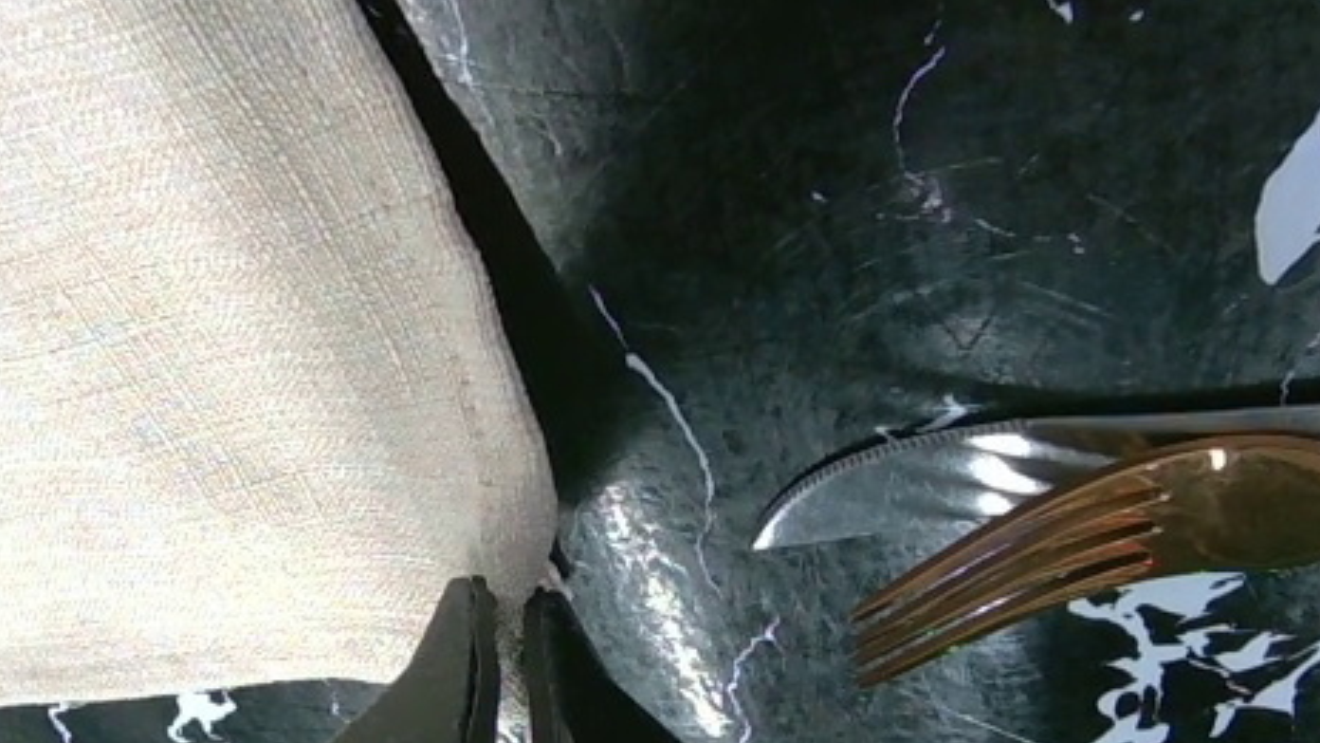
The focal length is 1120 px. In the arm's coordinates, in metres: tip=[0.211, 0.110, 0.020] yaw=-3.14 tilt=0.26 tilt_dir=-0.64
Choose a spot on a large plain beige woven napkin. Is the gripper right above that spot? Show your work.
Large plain beige woven napkin: at (55, 360)
Where the gripper would land: (524, 570)
Gap right in the picture ≈ -0.065 m
Gap up in the picture ≈ 0.024 m
Picture right, in the arm's axes = (cos(yaw), sin(yaw)) = (cos(-3.14), sin(-3.14)) = (-1.000, -0.002)
Picture up, in the arm's axes = (-sin(yaw), cos(yaw)) = (0.002, -1.000)
Move = gap right × picture right + gap up × picture up = -0.065 × (-1.000, -0.002) + 0.024 × (0.002, -1.000) = (0.065, -0.024) m
Target = tip + move = (0.211, 0.110) + (0.065, -0.024) = (0.276, 0.086) m
Length of the move = √(0.065² + (-0.024)²) = 0.069 m
Lined up (within 0.02 m)? 0.069 ≥ 0.02, so no
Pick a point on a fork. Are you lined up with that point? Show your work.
Fork: at (1227, 502)
Where the gripper would land: (524, 570)
Gap right in the picture ≈ 0.083 m
Gap up in the picture ≈ 0.024 m
Picture right, in the arm's axes = (cos(yaw), sin(yaw)) = (cos(-3.14), sin(-3.14)) = (-1.000, -0.002)
Picture up, in the arm's axes = (-sin(yaw), cos(yaw)) = (0.002, -1.000)
Move = gap right × picture right + gap up × picture up = 0.083 × (-1.000, -0.002) + 0.024 × (0.002, -1.000) = (-0.083, -0.024) m
Target = tip + move = (0.211, 0.110) + (-0.083, -0.024) = (0.128, 0.086) m
Length of the move = √((-0.083)² + (-0.024)²) = 0.086 m
Lined up (within 0.02 m)? 0.086 ≥ 0.02, so no
